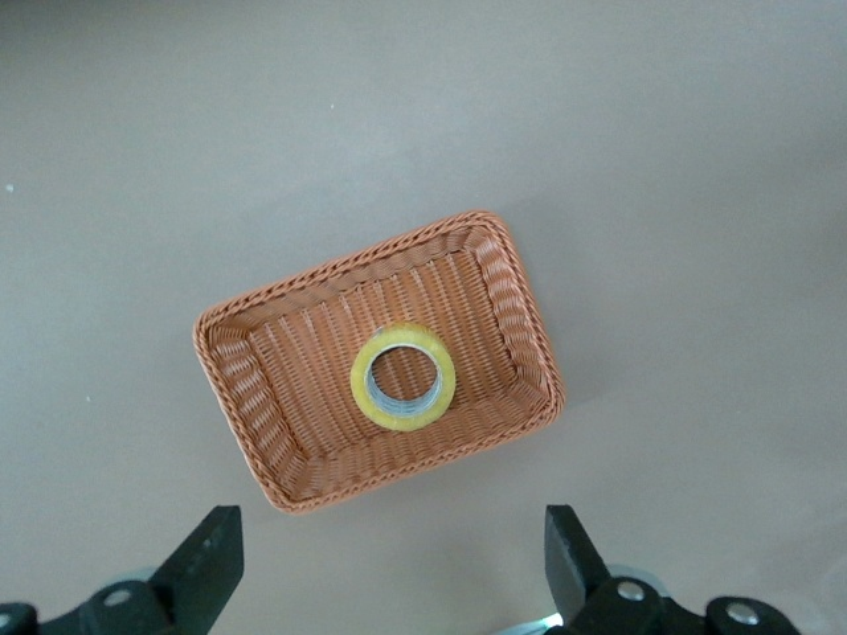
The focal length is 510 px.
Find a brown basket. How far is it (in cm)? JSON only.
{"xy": [278, 347], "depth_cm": 58.2}
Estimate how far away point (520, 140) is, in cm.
55.6
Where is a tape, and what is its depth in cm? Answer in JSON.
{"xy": [401, 416], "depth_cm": 55.5}
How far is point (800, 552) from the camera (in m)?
0.648
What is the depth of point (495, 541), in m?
0.628
